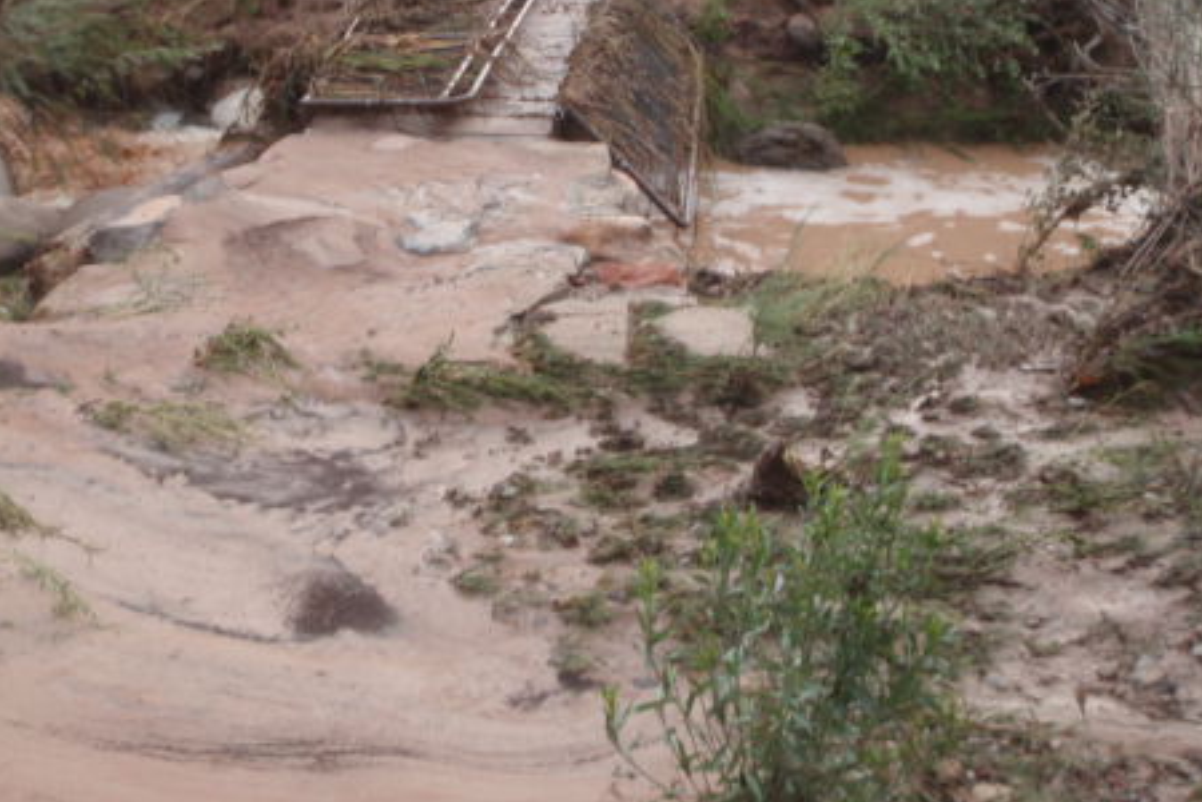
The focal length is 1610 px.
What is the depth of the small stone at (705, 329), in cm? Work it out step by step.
Edge pixels: (655, 327), (754, 327)
Real size ~ 30.9 cm
Size in pixels = 754 - 655 = 99 px
Distance = focal length * real size / size in pixels = 1610 * 30.9 / 99 = 502.5 cm
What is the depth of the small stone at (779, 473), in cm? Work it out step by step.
Edge pixels: (778, 442), (778, 511)
Real size ~ 15.7 cm
Size in pixels = 511 - 442 = 69 px
Distance = focal length * real size / size in pixels = 1610 * 15.7 / 69 = 366.3 cm
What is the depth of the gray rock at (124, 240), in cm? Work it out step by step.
Edge pixels: (85, 260), (163, 224)
Real size ~ 32.5 cm
Size in pixels = sqrt((163 - 85)**2 + (260 - 224)**2) = 86 px
Distance = focal length * real size / size in pixels = 1610 * 32.5 / 86 = 608.4 cm
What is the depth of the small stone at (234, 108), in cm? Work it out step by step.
Edge pixels: (210, 108), (265, 108)
Real size ~ 33.7 cm
Size in pixels = 265 - 210 = 55 px
Distance = focal length * real size / size in pixels = 1610 * 33.7 / 55 = 986.5 cm
